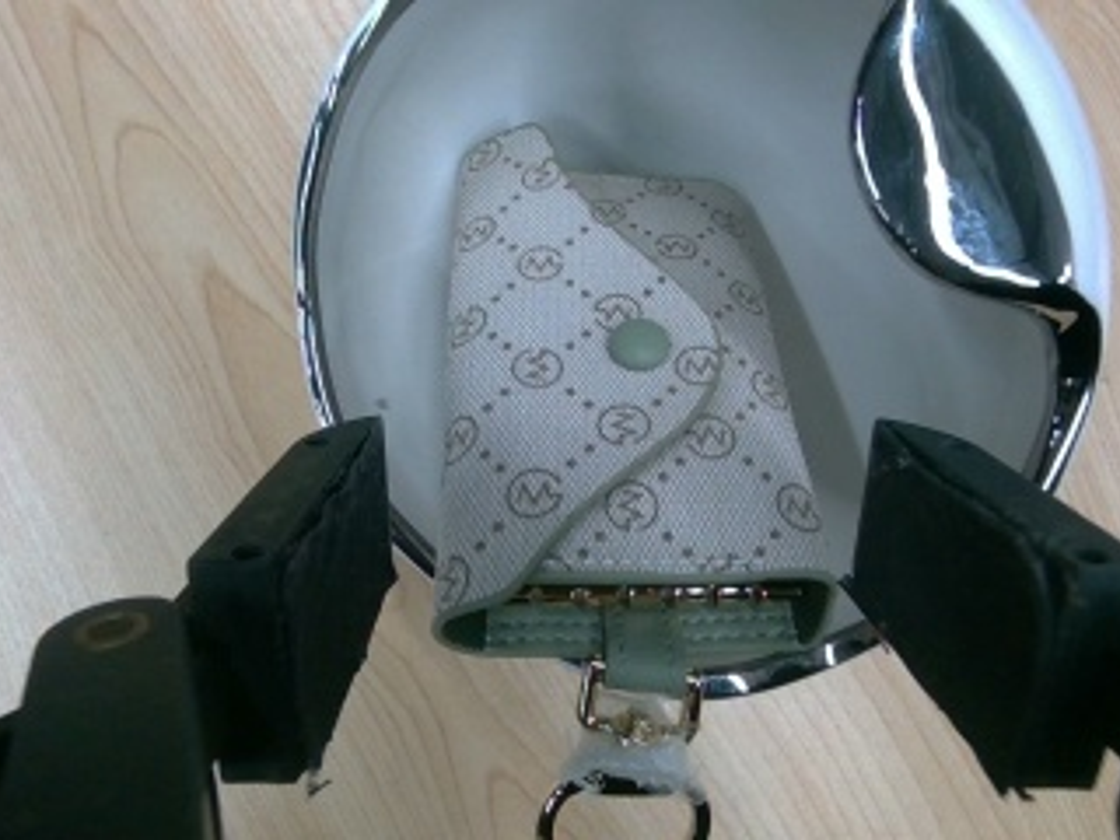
Would the small grey patterned key pouch located at [628, 484] go between two walls 1 inch apart? Answer: no
